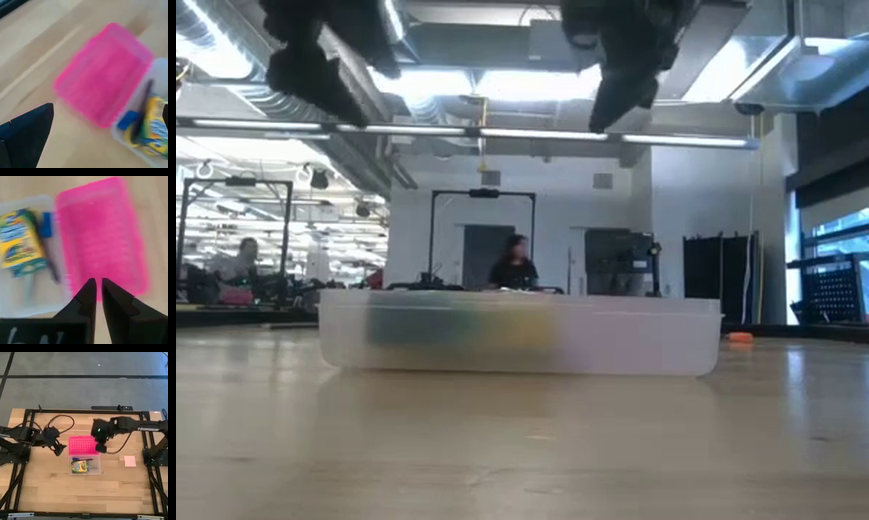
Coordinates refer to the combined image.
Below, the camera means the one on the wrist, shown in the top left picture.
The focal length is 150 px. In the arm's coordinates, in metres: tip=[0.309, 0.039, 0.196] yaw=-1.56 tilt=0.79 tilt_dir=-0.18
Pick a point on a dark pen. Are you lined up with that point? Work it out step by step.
Dark pen: at (148, 93)
Spot straight below the gripper: (81, 138)
Error right in the image ≈ 0.147 m
Error up in the image ≈ 0.096 m
Image right, in the arm's axes = (cos(yaw), sin(yaw)) = (cos(-1.56), sin(-1.56)) = (0.011, -1.000)
Image up, in the arm's axes = (-sin(yaw), cos(yaw)) = (1.000, 0.011)
Move = error right · image right + error up · image up = 0.147 · (0.011, -1.000) + 0.096 · (1.000, 0.011) = (0.098, -0.146) m
Target = tip + move = (0.309, 0.039) + (0.098, -0.146) = (0.407, -0.107) m
Distance to move = √(0.098² + (-0.146)²) = 0.176 m
Lined up (within 0.02 m)? 0.176 ≥ 0.02, so no
